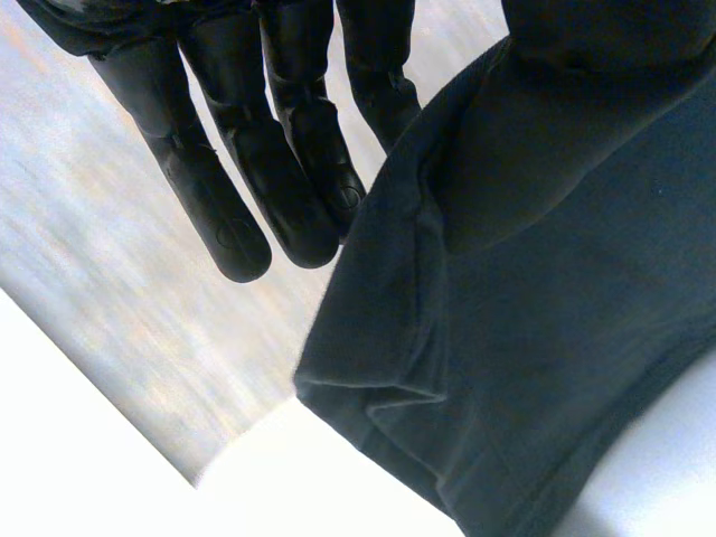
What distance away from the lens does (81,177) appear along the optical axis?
56.6 centimetres

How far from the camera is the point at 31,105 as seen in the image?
54.7cm

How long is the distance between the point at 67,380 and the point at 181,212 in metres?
0.28

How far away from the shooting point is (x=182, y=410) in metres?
0.62

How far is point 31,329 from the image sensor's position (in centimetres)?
57.5

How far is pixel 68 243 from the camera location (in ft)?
1.89

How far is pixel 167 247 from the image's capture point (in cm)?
59.3

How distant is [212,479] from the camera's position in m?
0.60

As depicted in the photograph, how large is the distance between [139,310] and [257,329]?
162 mm

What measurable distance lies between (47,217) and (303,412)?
1.387 ft

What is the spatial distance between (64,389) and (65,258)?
175 millimetres

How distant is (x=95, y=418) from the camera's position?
0.59 metres

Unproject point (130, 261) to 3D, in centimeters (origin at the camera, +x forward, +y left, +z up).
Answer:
(58.9, 30.8, 1.5)

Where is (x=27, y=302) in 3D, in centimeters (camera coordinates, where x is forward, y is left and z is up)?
(57.7, 44.0, -4.0)

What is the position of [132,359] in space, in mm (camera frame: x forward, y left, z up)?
(607, 315, -122)

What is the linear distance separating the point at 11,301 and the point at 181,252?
0.735ft

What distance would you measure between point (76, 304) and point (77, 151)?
0.20 m

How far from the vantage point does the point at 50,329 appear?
1.923ft
